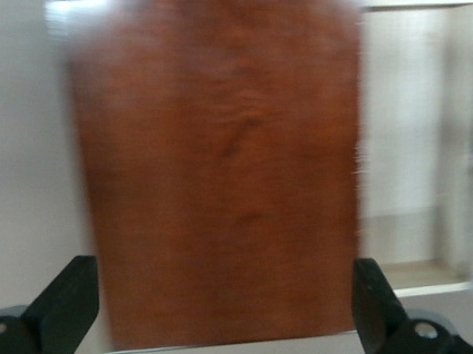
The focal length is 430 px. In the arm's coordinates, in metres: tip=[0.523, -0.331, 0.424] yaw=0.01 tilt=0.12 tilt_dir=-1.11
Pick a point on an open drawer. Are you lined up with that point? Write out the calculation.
Open drawer: pixel (433, 140)
Where the gripper would land: (227, 140)
Offset right in the image ≈ 0.237 m
Offset up in the image ≈ -0.033 m
Image right, in the arm's axes = (cos(yaw), sin(yaw)) = (cos(0.01), sin(0.01)) = (1.000, 0.010)
Image up, in the arm's axes = (-sin(yaw), cos(yaw)) = (-0.010, 1.000)
Move = offset right * image right + offset up * image up = 0.237 * (1.000, 0.010) + (-0.033) * (-0.010, 1.000) = (0.237, -0.031) m
Goal = tip + move = (0.523, -0.331) + (0.237, -0.031) = (0.760, -0.362) m
Distance to move = sqrt(0.237^2 + (-0.031)^2) = 0.239 m
Lined up (within 0.02 m)? 0.239 >= 0.02, so no
